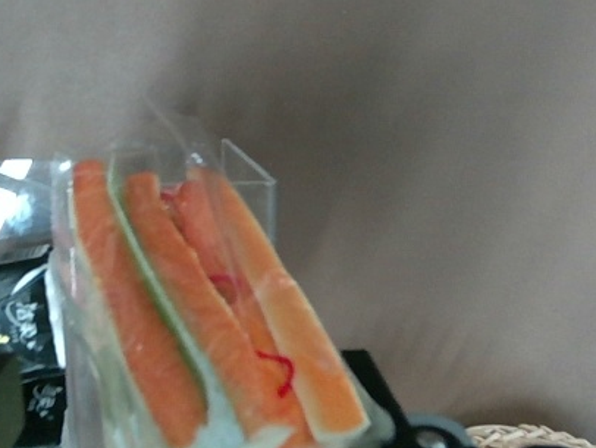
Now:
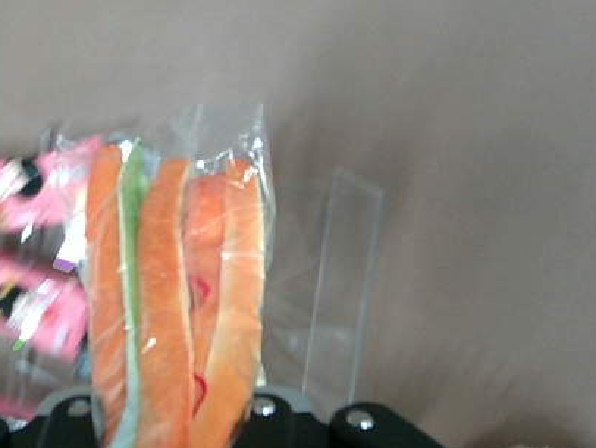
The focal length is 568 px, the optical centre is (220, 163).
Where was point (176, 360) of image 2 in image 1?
moved
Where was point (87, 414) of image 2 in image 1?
on the gripper
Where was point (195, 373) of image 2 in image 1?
moved
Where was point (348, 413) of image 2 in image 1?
on the gripper
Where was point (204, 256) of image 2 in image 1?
moved
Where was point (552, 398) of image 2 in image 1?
[505, 361]
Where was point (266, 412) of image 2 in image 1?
on the gripper
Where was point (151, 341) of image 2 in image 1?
moved
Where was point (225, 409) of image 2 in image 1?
moved
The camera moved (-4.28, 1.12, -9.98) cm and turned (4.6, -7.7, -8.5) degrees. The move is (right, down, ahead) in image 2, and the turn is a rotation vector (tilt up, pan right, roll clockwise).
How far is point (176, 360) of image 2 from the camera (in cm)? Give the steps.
Same point in image 1: it moved, so can't triangulate
Estimated depth ≈ 11.4 cm
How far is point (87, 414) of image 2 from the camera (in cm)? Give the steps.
Same point in image 1: it moves with the camera, so can't triangulate
Estimated depth ≈ 10.7 cm
